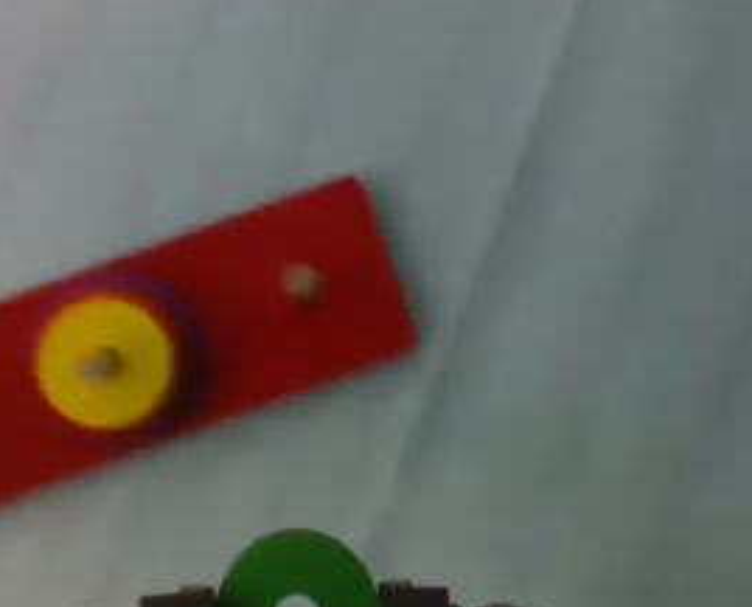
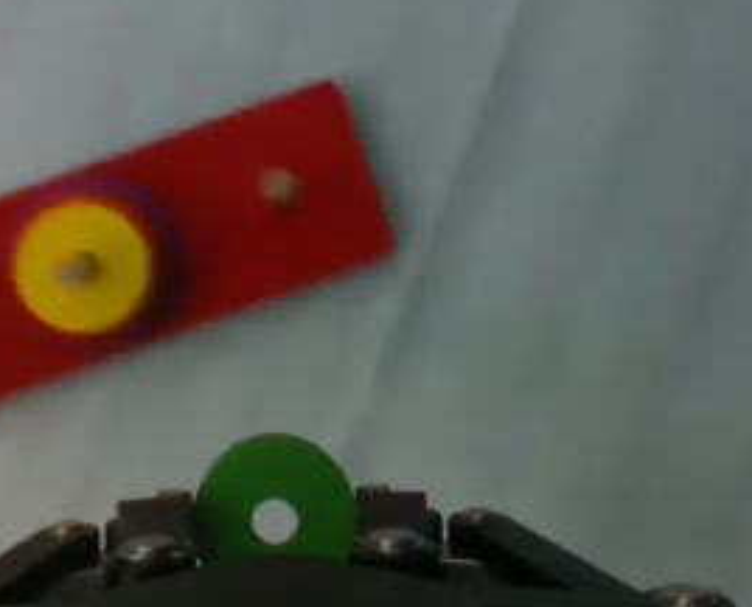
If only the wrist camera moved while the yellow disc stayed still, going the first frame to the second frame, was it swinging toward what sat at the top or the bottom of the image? The bottom
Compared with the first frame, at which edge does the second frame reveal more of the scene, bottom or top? Bottom
